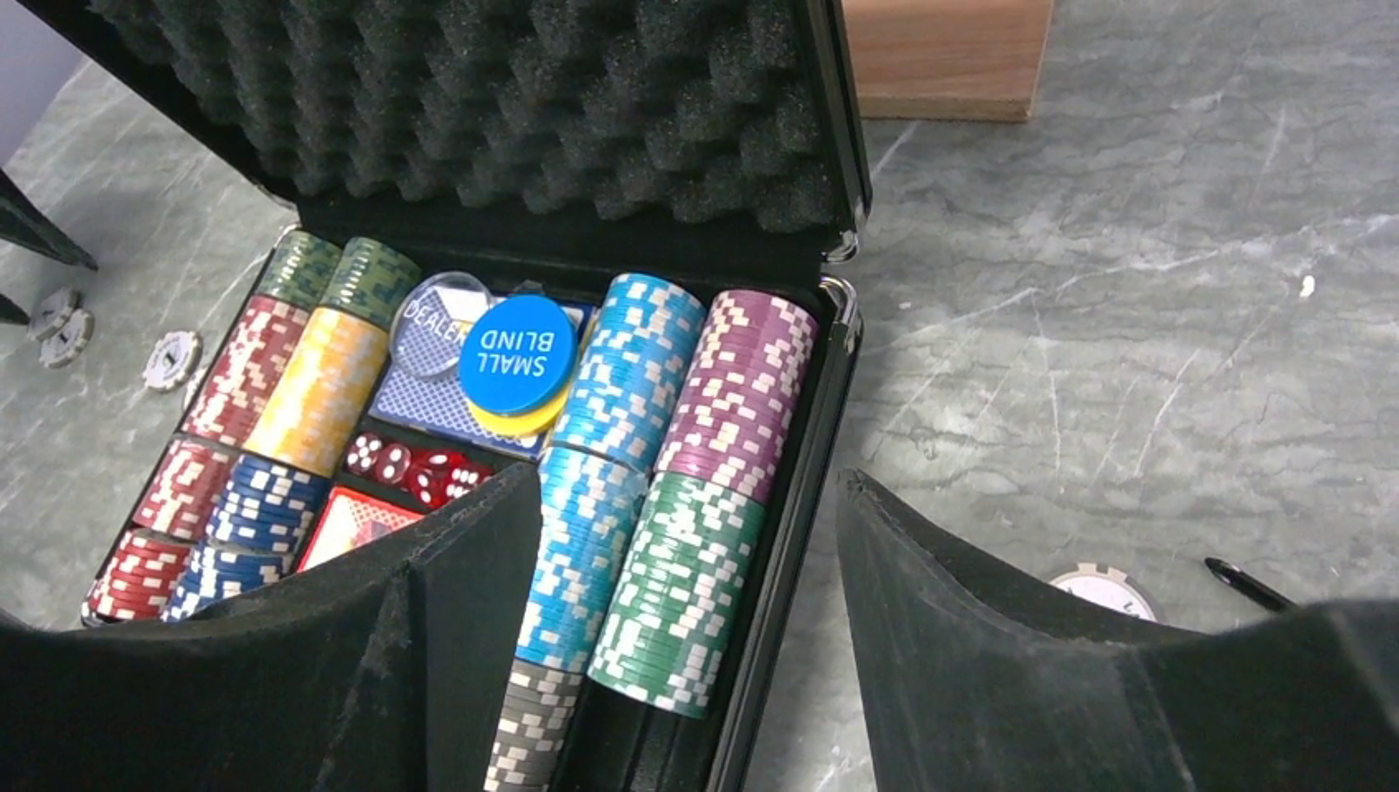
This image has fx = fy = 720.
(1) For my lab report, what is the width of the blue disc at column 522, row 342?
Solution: 49 millimetres
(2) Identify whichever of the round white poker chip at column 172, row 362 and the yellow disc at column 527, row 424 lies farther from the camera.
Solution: the round white poker chip
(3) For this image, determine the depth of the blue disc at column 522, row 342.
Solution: 278 millimetres
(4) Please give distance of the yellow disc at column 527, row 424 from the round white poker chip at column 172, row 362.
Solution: 274 millimetres
